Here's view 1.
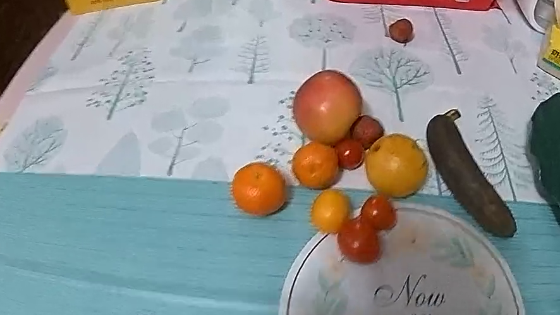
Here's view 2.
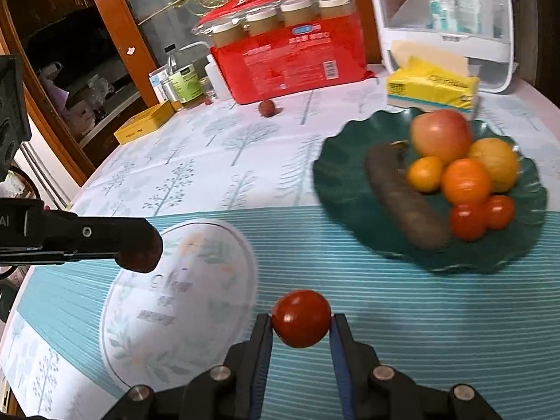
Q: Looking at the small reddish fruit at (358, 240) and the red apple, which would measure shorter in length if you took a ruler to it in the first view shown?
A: the small reddish fruit
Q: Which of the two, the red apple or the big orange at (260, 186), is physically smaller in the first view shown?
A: the big orange
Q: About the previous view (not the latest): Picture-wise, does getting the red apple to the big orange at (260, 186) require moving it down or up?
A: down
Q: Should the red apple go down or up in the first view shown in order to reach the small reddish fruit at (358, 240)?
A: down
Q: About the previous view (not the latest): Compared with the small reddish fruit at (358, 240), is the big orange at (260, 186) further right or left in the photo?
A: left
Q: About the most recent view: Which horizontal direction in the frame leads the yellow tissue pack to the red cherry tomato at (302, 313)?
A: left
